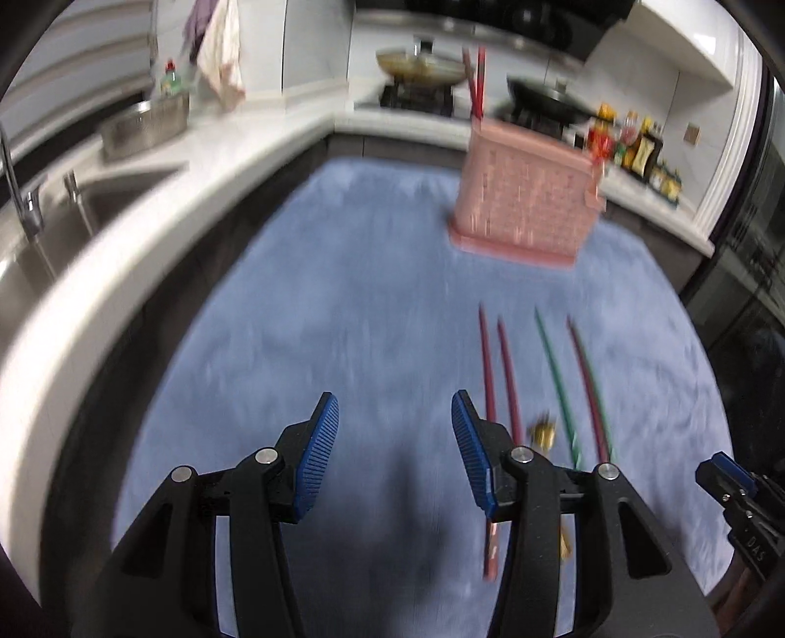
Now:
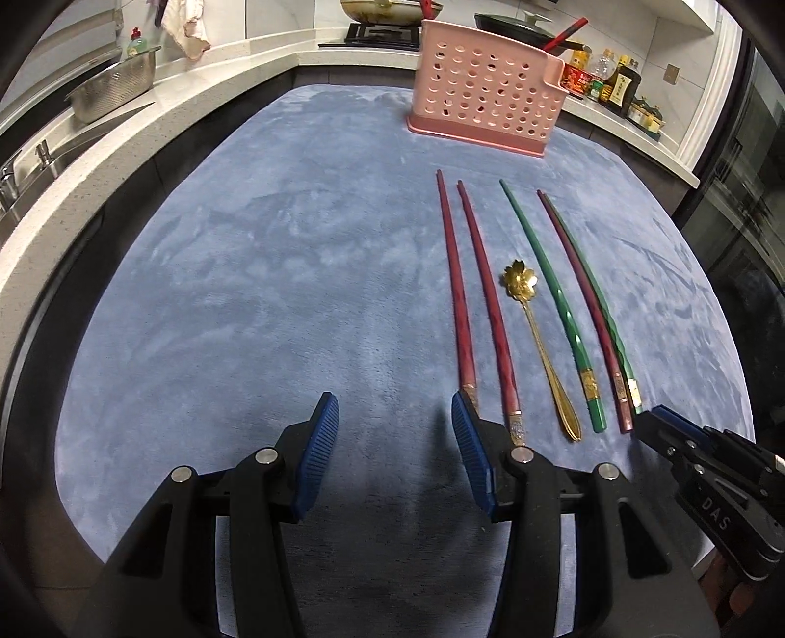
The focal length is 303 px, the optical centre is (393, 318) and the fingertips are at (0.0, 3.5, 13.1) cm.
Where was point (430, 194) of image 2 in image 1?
[472, 336]
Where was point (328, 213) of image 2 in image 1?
[380, 356]
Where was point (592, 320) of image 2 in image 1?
[598, 457]
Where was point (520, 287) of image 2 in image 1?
[543, 441]
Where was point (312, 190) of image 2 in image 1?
[362, 325]
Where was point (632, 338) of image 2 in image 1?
[629, 465]
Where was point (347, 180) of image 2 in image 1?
[395, 314]
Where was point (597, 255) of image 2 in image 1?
[612, 385]
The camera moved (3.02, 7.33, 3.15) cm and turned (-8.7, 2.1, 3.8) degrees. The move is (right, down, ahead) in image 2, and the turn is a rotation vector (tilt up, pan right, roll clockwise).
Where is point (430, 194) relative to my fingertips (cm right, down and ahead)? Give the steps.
Same point in image 1: (472, 336)
Lens distortion: too large to triangulate
Estimated depth ~ 23.6 cm
Right of the camera ~ 3.1 cm
Down from the camera ~ -10.4 cm
Offset = (right, down, depth) - fingertips = (3.1, -10.4, 23.6) - (0.0, 3.5, 13.1) = (3.1, -13.9, 10.5) cm
Between the fingers? no
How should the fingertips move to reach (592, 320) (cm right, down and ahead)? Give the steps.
Same point in image 1: (598, 457)
Lens distortion: too large to triangulate
Estimated depth ~ 18.3 cm
Right of the camera ~ 14.4 cm
Down from the camera ~ 0.2 cm
Offset = (right, down, depth) - fingertips = (14.4, 0.2, 18.3) - (0.0, 3.5, 13.1) = (14.4, -3.3, 5.2) cm
Between the fingers? no
